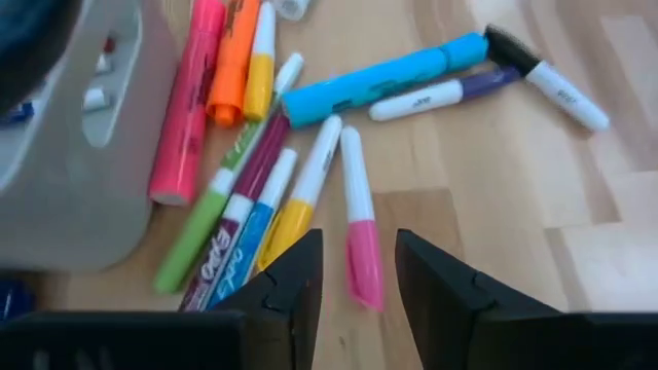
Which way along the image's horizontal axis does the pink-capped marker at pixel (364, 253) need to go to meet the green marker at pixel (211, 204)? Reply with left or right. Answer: left
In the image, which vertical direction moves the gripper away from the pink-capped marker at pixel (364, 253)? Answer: up
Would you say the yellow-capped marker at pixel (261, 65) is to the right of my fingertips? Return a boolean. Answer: false
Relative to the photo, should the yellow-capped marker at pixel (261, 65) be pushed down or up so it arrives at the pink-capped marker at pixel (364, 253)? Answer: down
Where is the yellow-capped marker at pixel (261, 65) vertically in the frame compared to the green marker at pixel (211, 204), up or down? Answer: up
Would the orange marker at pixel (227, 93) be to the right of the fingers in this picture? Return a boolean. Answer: false
